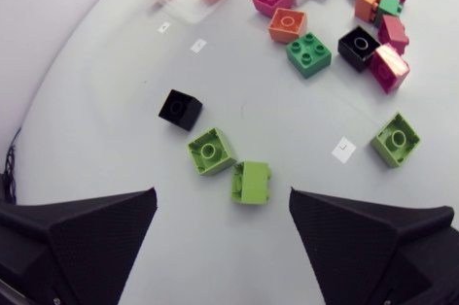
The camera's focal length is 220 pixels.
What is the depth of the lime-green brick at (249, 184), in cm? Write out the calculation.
True size ≈ 3.1 cm
Edge pixels: (249, 204), (251, 161)
Apparent size = √((251 - 249)² + (204 - 161)²) = 43 px
Depth = focal length · true size / apparent size = 220 · 3.1 / 43 = 15.9 cm
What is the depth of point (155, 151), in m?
0.237
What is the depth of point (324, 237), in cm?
7.1
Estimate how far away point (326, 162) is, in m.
0.169
